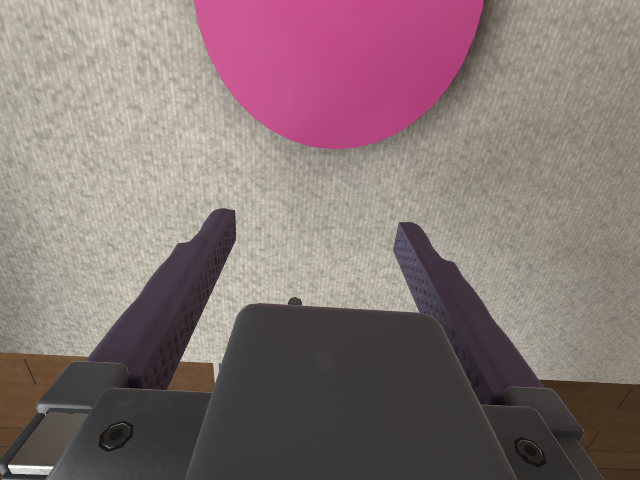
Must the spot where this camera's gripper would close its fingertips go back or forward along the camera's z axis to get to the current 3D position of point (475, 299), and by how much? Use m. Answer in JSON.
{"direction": "back", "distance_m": 0.058}

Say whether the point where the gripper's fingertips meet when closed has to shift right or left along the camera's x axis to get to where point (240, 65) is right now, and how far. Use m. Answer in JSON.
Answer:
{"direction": "left", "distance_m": 0.035}

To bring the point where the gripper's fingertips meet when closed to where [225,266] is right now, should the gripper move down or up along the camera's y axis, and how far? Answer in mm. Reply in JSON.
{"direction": "down", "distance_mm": 23}

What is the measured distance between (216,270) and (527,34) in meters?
0.188

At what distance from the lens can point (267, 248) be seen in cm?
21.9

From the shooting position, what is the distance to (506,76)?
6.84 inches

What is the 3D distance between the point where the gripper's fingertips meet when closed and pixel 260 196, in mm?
53

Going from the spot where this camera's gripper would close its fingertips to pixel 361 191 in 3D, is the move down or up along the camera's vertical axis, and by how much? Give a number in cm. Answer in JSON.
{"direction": "up", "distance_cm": 2.5}

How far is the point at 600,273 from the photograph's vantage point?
9.12 inches

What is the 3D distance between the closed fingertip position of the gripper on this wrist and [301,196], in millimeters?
42

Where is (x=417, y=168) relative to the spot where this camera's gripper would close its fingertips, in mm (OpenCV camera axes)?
(59, -37, 27)

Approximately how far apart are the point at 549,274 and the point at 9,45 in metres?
0.343

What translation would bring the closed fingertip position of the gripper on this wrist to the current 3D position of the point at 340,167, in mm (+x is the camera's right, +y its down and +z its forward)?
(14, -38, 26)

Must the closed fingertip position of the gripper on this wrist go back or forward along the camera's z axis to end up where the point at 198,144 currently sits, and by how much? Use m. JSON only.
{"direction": "forward", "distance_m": 0.019}

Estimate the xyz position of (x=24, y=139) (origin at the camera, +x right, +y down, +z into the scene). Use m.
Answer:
(-0.165, -0.056, 0.185)

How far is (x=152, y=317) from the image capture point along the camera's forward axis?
9.0 centimetres

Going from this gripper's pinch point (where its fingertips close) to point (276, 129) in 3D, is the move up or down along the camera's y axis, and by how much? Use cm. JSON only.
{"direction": "up", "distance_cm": 5.0}

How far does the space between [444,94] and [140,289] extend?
9.05 inches

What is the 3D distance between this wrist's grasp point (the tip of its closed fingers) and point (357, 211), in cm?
4.8

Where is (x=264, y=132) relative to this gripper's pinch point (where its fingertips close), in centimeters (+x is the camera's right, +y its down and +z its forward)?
(-2.9, -5.5, 1.6)
